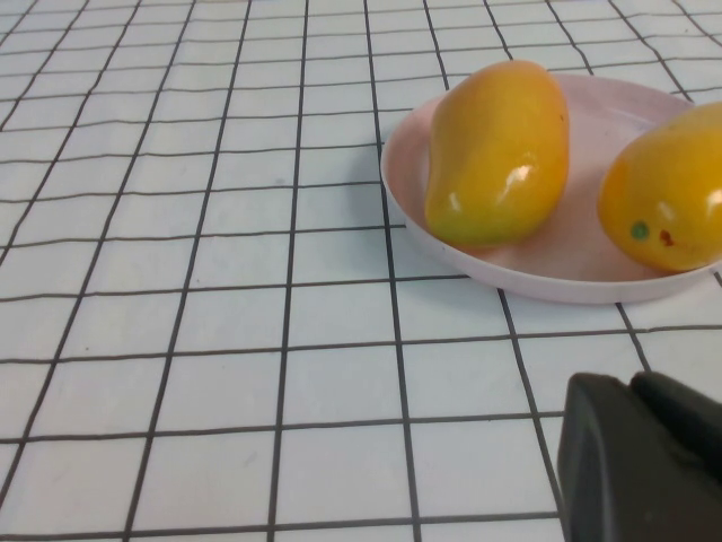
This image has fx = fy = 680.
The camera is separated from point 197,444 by 256mm.
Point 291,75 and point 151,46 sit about 122mm from each other.
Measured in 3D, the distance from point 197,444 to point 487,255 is 157mm.
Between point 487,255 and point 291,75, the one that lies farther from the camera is point 291,75.
